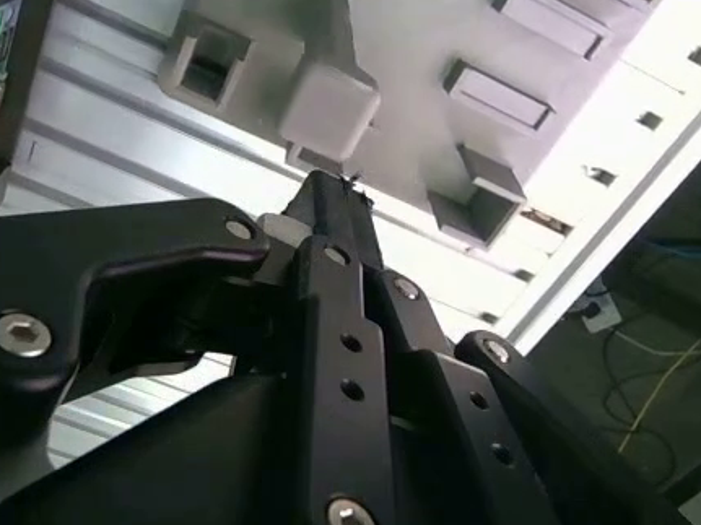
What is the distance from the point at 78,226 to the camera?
0.09m

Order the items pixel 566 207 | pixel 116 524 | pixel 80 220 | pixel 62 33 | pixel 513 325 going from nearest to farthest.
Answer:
1. pixel 116 524
2. pixel 80 220
3. pixel 62 33
4. pixel 566 207
5. pixel 513 325

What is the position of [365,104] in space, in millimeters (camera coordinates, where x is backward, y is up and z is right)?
(-214, 52, 5)

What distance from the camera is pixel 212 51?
0.32 meters

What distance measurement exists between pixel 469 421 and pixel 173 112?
0.31 m

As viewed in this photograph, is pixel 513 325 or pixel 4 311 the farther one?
pixel 513 325

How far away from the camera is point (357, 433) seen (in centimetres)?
7.8

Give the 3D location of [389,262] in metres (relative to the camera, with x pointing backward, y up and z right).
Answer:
(-0.424, 0.000, 0.025)

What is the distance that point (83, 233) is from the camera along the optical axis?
89mm

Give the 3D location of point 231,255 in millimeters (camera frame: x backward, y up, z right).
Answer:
(-105, 1, -20)

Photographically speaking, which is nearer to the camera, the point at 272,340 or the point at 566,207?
the point at 272,340

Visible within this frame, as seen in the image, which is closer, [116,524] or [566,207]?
[116,524]

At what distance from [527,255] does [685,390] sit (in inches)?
55.51

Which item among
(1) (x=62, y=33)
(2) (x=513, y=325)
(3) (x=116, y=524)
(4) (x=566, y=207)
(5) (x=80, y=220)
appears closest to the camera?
(3) (x=116, y=524)

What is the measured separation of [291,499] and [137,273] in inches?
1.67

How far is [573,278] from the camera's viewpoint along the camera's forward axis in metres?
0.44

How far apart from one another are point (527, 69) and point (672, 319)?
1305 millimetres

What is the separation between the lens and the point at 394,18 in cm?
33.0

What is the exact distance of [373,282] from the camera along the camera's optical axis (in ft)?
0.42

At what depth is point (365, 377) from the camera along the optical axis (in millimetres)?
89

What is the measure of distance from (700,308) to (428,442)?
1559mm

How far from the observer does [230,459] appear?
0.07 m

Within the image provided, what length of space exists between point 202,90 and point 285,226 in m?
0.20
